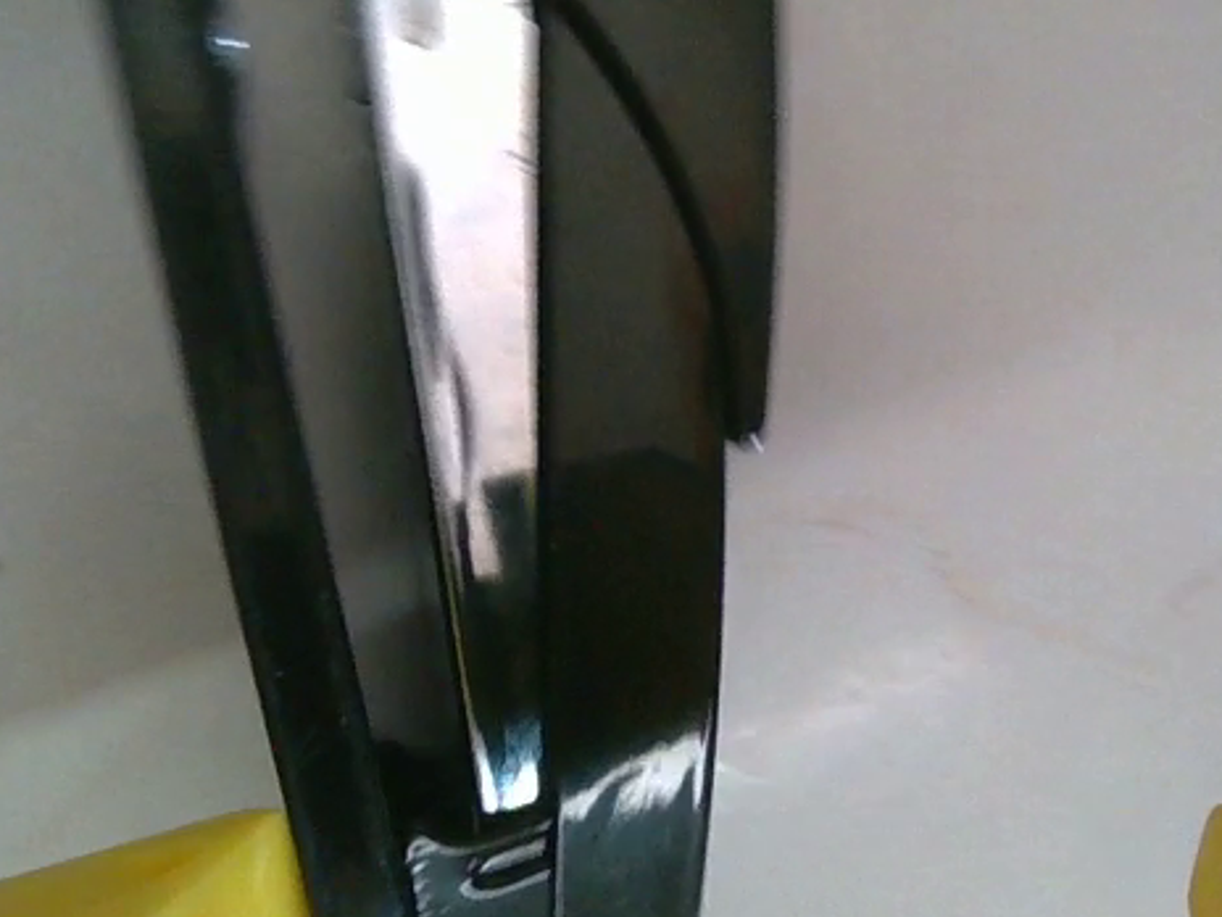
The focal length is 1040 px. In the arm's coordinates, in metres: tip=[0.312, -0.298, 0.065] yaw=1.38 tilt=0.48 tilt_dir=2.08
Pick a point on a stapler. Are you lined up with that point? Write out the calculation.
Stapler: at (557, 17)
Where the gripper would land: (709, 806)
Gap right in the image ≈ -0.012 m
Gap up in the image ≈ 0.075 m
Image right, in the arm's axes = (cos(yaw), sin(yaw)) = (cos(1.38), sin(1.38)) = (0.190, 0.982)
Image up, in the arm's axes = (-sin(yaw), cos(yaw)) = (-0.982, 0.190)
Move = gap right · image right + gap up · image up = -0.012 · (0.190, 0.982) + 0.075 · (-0.982, 0.190) = (-0.076, 0.002) m
New position = tip + move = (0.312, -0.298) + (-0.076, 0.002) = (0.236, -0.296) m
Length of the move = √((-0.076)² + 0.002²) = 0.076 m
Lined up (within 0.02 m)? 0.076 ≥ 0.02, so no
